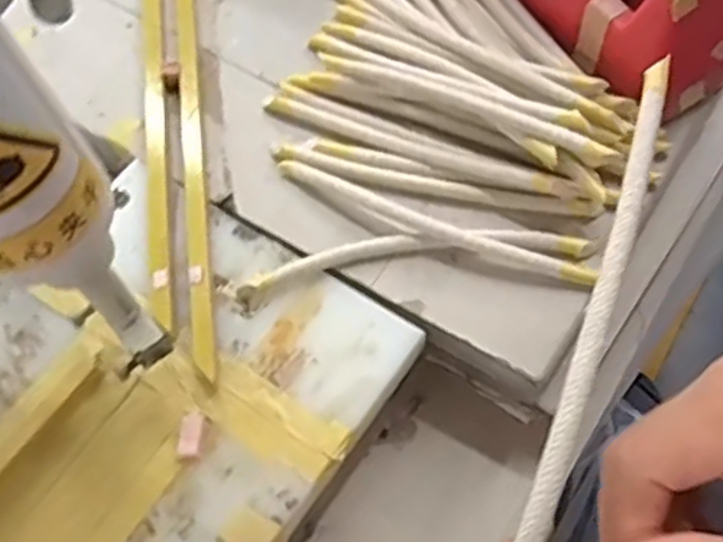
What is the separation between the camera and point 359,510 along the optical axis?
0.45m

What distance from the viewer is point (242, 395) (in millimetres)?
420

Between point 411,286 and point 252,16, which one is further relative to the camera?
point 252,16

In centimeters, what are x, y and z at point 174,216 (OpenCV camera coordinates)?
(-10.0, -3.0, 46.4)

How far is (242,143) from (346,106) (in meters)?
0.06

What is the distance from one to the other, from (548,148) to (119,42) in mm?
278

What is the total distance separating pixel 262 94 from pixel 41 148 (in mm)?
250

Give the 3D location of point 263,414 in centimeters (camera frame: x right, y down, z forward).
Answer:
(-4.7, 7.1, 41.6)

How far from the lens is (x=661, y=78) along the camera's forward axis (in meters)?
0.32

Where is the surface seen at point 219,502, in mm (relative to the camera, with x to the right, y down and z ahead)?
(-66, 109, 399)

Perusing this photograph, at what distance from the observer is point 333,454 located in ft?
1.32

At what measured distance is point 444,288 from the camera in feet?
1.43

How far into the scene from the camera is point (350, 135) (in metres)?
0.48

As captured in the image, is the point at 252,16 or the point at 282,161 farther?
the point at 252,16

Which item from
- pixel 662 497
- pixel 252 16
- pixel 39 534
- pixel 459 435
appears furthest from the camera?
pixel 252 16

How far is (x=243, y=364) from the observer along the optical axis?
426mm

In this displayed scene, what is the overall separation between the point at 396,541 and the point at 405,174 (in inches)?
7.91

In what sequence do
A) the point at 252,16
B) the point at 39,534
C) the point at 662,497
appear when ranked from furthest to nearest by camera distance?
the point at 252,16
the point at 39,534
the point at 662,497

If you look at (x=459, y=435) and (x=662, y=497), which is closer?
(x=662, y=497)

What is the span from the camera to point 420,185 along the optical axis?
459 millimetres

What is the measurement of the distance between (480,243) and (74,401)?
0.22 m

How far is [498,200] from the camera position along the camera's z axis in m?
0.45

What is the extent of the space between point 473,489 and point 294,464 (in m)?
0.11
